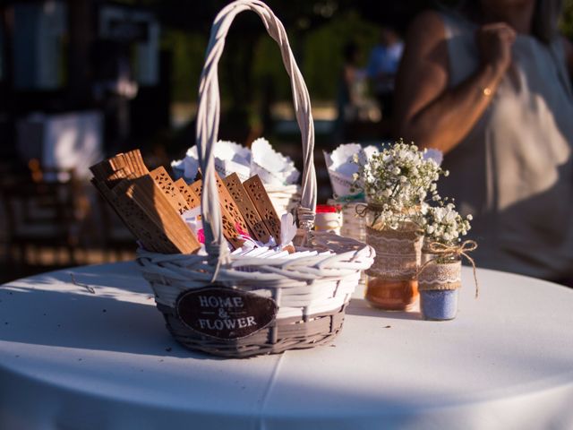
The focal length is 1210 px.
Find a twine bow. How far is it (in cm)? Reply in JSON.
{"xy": [453, 254], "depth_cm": 176.9}
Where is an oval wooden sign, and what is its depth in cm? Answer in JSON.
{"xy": [225, 312], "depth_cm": 158.6}
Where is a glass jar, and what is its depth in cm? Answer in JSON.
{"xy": [394, 268], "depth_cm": 181.2}
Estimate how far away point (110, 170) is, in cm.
164.1
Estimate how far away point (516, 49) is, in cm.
252.8
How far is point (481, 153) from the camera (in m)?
2.492
